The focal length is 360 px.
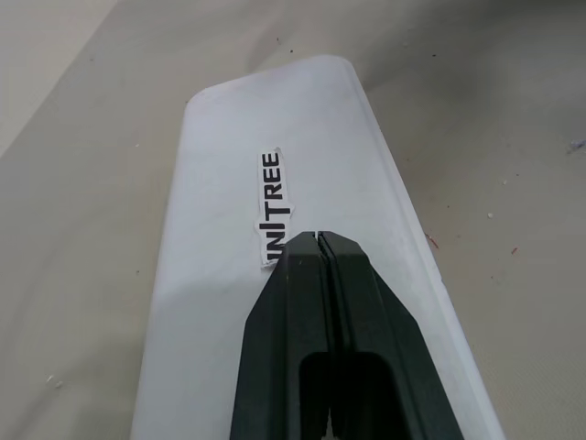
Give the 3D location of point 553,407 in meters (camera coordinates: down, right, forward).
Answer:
(0.047, 0.066, 0.090)

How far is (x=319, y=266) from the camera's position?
73mm

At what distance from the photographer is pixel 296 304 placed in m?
0.065

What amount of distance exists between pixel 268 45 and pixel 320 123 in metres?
0.155

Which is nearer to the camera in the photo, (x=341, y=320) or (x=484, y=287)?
(x=341, y=320)

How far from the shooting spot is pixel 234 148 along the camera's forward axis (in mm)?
139

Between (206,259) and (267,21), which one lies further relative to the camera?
(267,21)

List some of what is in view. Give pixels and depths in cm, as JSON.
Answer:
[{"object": "logo", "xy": [272, 203], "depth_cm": 11.8}]

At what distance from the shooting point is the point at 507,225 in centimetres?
12.4

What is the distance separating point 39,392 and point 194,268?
0.095 meters

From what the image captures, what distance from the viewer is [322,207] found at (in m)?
0.113

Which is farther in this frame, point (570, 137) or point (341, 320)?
point (570, 137)

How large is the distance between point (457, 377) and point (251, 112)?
0.396 ft

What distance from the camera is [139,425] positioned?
0.087 meters

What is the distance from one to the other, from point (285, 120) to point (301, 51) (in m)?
0.126

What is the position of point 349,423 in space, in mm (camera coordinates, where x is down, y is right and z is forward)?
(36, 10, 64)

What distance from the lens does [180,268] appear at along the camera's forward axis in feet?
0.372

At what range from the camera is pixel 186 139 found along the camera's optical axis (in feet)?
0.507
